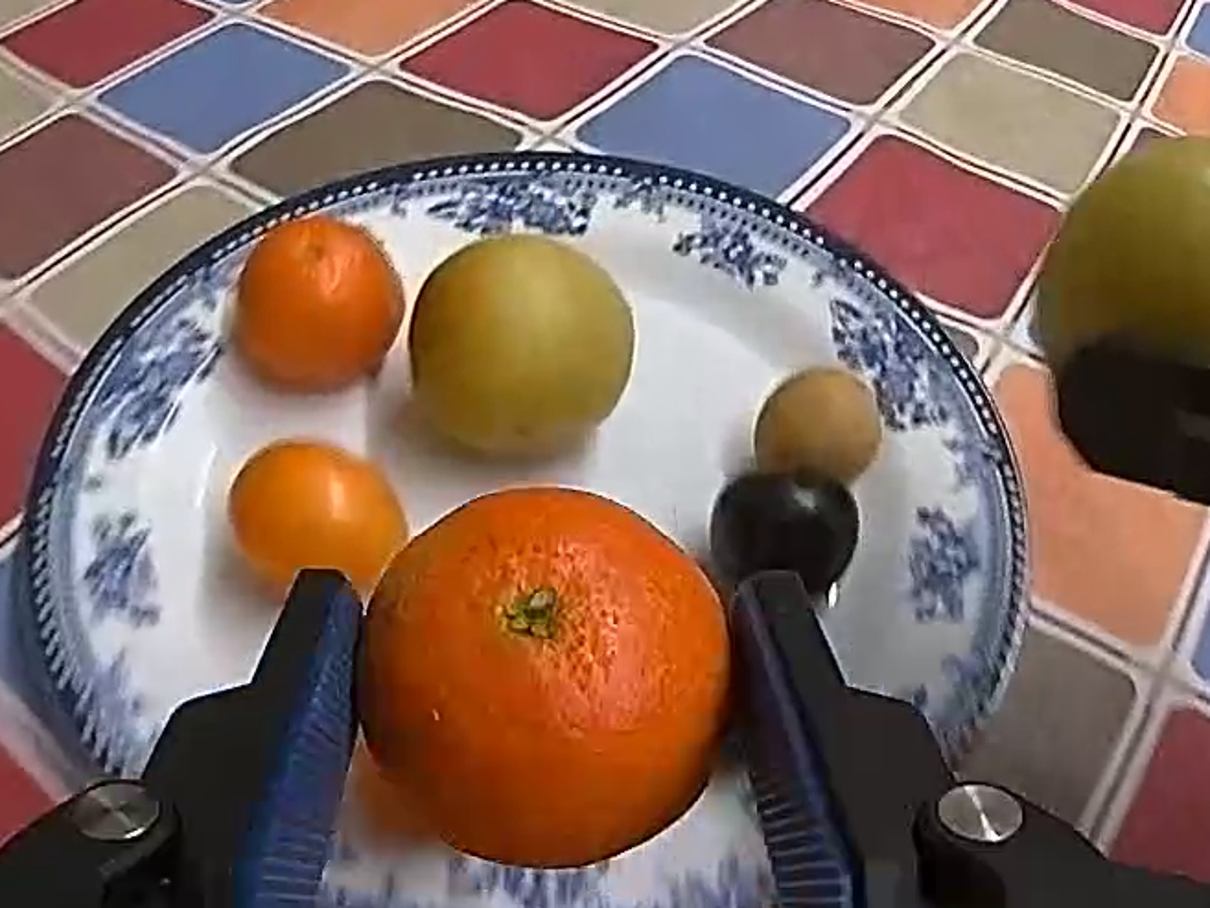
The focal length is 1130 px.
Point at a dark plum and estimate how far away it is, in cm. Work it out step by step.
Position in the image: (785, 523)
Edge pixels: (709, 527), (857, 544)
Span in the image = sqrt((857 - 709)**2 + (544 - 527)**2) = 149 px
Actual span ~ 3.0 cm
Depth = focal length * actual span / span in the image = 1130 * 3.0 / 149 = 22.8 cm
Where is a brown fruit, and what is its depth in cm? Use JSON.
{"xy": [818, 422], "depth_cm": 23.6}
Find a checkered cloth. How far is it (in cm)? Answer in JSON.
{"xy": [744, 23], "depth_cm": 40.8}
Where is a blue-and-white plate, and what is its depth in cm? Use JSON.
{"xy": [910, 538], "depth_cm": 23.0}
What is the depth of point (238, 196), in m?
0.330
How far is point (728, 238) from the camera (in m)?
0.298
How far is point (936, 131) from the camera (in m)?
0.359
